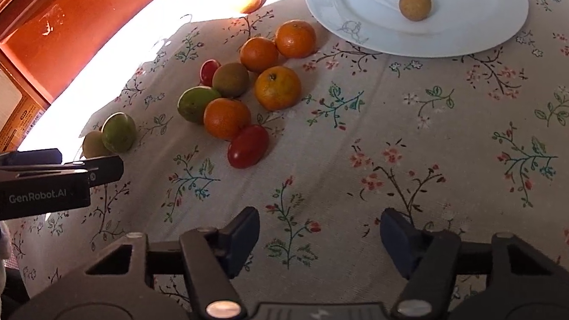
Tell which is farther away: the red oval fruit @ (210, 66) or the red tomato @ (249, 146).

The red oval fruit.

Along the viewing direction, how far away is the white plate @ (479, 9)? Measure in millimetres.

237 millimetres.

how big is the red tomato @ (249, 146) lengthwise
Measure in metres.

0.031 metres.

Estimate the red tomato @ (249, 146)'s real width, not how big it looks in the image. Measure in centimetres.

2.0 centimetres.

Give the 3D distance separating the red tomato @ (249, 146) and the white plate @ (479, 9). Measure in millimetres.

218 millimetres.

